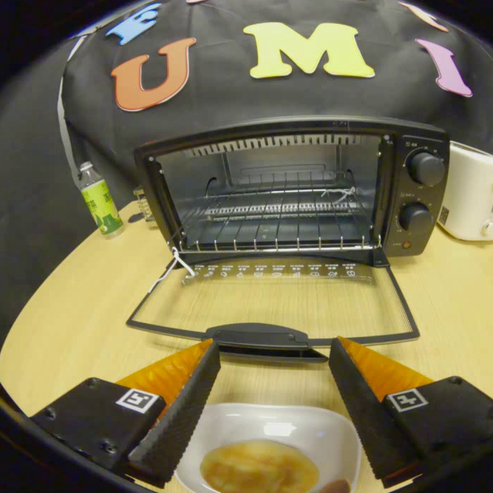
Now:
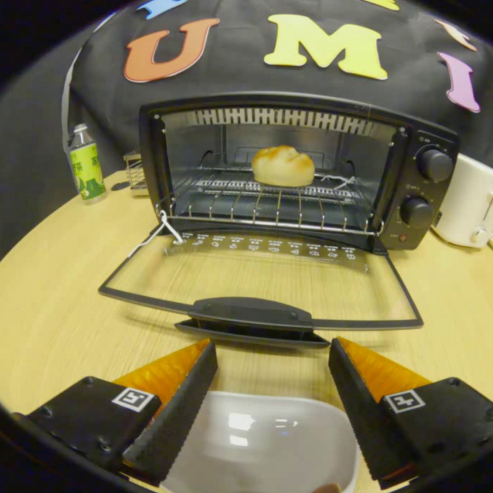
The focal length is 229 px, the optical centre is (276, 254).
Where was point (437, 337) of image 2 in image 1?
[443, 339]
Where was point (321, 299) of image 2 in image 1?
[327, 316]
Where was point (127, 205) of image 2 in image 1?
[144, 237]
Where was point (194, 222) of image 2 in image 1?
[203, 254]
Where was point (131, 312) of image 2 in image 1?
[157, 339]
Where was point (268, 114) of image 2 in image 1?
[258, 140]
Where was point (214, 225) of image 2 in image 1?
[221, 255]
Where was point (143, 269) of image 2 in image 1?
[164, 301]
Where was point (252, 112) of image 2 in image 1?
[242, 140]
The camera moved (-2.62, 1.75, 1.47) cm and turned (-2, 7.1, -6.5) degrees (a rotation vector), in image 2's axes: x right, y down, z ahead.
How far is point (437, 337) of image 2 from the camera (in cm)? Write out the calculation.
Match in image 1: (443, 339)
Lens distortion: too large to triangulate
Depth by eye ≈ 17.0 cm
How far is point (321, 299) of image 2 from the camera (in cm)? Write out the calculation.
Match in image 1: (327, 316)
Lens distortion: too large to triangulate
Depth by eye ≈ 20.9 cm
